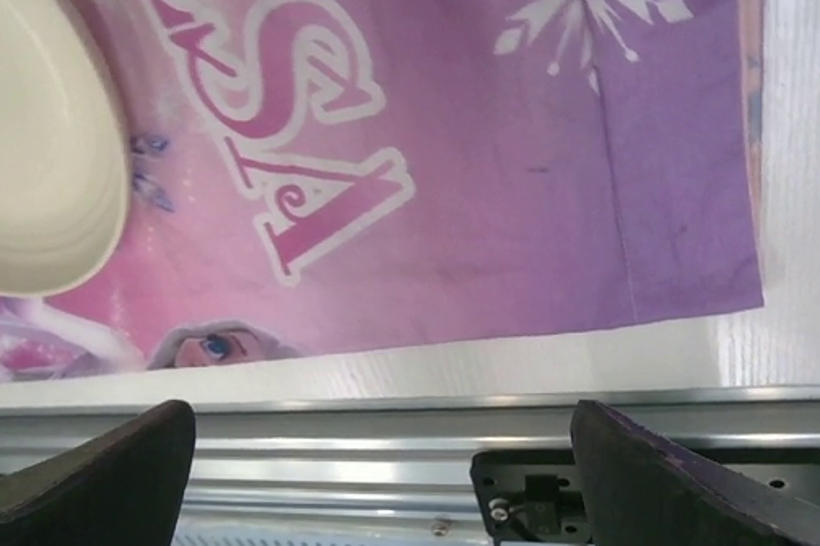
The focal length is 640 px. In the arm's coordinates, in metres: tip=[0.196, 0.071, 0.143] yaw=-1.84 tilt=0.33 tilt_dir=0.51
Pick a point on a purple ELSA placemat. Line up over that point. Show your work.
Purple ELSA placemat: at (417, 135)
Going straight down, the gripper lands at: (462, 181)
Error right in the picture ≈ -0.018 m
Error up in the picture ≈ 0.017 m
Picture right, in the arm's axes = (cos(yaw), sin(yaw)) = (cos(-1.84), sin(-1.84)) = (-0.266, -0.964)
Picture up, in the arm's axes = (-sin(yaw), cos(yaw)) = (0.964, -0.266)
Move = error right × picture right + error up × picture up = -0.018 × (-0.266, -0.964) + 0.017 × (0.964, -0.266) = (0.021, 0.013) m
Goal = tip + move = (0.196, 0.071) + (0.021, 0.013) = (0.217, 0.084) m
Length of the move = √(0.021² + 0.013²) = 0.025 m
Lined up before moving (within 0.02 m)? 0.025 ≥ 0.02, so no
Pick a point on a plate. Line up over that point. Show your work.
Plate: at (4, 153)
Going straight down, the gripper lands at: (462, 181)
Error right in the picture ≈ -0.210 m
Error up in the picture ≈ -0.009 m, after correcting for the viewing angle (in raw pixels, the point is above the landing spot)
Picture right, in the arm's axes = (cos(yaw), sin(yaw)) = (cos(-1.84), sin(-1.84)) = (-0.266, -0.964)
Picture up, in the arm's axes = (-sin(yaw), cos(yaw)) = (0.964, -0.266)
Move = error right × picture right + error up × picture up = -0.210 × (-0.266, -0.964) + (-0.009) × (0.964, -0.266) = (0.047, 0.205) m
Goal = tip + move = (0.196, 0.071) + (0.047, 0.205) = (0.243, 0.276) m
Length of the move = √(0.047² + 0.205²) = 0.210 m
Lined up before moving (within 0.02 m)? 0.210 ≥ 0.02, so no
